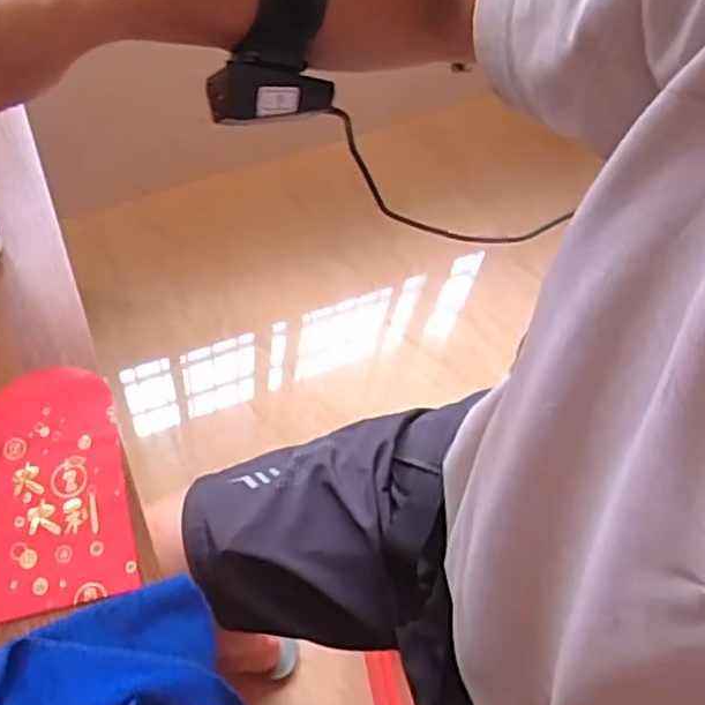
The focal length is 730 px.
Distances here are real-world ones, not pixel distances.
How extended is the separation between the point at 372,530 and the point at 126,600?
0.244 meters

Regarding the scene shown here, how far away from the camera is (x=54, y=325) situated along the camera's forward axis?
0.468 metres

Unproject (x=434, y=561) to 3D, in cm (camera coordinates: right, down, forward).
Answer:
(5.5, 15.4, 58.8)

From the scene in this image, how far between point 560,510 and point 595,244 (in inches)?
5.82

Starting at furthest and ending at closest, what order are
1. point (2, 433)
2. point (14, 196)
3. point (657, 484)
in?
point (14, 196) → point (2, 433) → point (657, 484)

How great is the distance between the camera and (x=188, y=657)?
0.381 meters

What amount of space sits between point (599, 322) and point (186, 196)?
117.6cm

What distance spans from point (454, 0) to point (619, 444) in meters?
0.237

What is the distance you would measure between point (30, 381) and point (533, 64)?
0.334m

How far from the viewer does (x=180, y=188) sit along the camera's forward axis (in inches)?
53.07

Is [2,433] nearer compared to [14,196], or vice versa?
[2,433]

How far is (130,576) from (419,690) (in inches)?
11.27

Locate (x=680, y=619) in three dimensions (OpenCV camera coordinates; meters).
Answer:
(0.112, 0.092, 0.294)

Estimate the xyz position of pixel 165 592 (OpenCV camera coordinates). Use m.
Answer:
(-0.102, 0.125, 0.388)

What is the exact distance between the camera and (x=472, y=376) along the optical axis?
1308mm

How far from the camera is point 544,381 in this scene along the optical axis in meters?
0.348

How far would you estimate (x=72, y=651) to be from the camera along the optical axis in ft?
1.208

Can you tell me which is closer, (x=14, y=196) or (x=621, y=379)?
(x=621, y=379)

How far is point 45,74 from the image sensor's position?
1.085 ft

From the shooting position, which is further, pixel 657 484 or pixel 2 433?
pixel 2 433

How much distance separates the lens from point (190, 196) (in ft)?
4.482

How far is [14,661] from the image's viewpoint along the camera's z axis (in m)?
0.355

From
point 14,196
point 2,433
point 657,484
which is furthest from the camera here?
point 14,196
